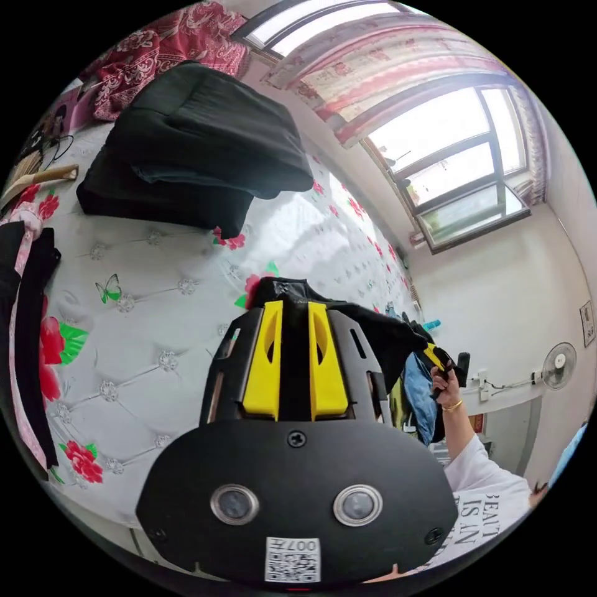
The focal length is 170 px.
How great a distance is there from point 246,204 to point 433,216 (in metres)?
2.36

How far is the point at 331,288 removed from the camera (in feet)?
2.05

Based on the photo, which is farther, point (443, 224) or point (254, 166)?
point (443, 224)

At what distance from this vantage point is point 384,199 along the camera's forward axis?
1488 mm

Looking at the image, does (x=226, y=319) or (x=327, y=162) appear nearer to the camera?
(x=226, y=319)

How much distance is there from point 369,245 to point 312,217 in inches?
25.02

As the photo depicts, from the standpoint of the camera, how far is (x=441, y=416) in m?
0.74

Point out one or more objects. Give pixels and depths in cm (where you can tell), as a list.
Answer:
- black shirt (385, 336)
- bed (155, 324): 23.3 cm

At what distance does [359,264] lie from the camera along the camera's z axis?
2.951 ft

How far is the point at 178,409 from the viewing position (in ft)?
0.70

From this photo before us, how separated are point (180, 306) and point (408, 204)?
230.0 cm

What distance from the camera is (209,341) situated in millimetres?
293

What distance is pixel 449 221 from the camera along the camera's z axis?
1.52m

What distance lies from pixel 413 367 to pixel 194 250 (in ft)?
3.86

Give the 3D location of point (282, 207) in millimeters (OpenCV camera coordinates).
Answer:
(-72, -350, 577)

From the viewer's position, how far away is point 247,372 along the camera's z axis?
7.2 cm

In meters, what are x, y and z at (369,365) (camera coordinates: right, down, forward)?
(0.032, 0.030, 0.078)
